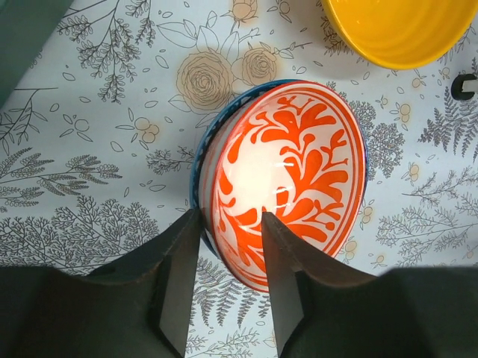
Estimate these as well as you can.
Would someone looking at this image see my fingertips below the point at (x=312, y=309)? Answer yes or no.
No.
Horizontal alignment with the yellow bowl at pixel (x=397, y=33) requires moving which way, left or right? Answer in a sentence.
I'd say right.
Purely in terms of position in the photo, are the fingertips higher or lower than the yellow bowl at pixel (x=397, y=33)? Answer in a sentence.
The fingertips are lower in the photo.
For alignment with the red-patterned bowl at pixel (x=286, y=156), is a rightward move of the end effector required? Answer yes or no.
Yes
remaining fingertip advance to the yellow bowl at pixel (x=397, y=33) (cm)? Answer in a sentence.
I'd say 13.4 centimeters.
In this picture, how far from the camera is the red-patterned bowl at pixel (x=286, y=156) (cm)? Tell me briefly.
19.3 centimeters or so.
